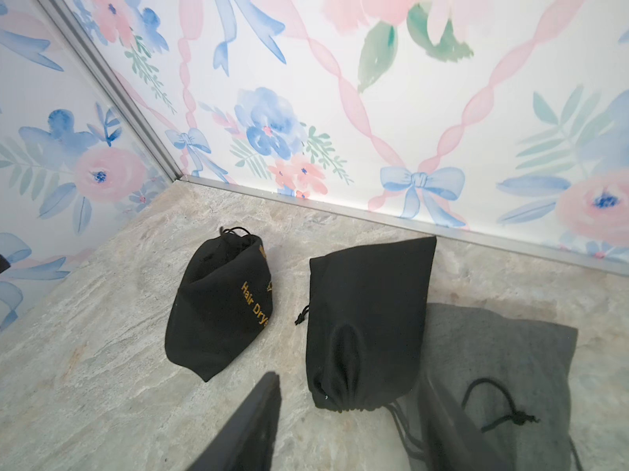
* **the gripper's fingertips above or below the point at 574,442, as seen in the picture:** above
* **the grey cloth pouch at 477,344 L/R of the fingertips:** right
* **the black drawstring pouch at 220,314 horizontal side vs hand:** left
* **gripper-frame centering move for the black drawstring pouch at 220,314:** 168 millimeters left; 145 millimeters down
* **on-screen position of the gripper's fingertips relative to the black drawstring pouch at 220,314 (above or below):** below
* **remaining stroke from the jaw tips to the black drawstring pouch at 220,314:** 193 millimeters
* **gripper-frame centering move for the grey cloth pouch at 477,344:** 140 millimeters right; 148 millimeters down
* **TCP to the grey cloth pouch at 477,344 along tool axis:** 154 millimeters
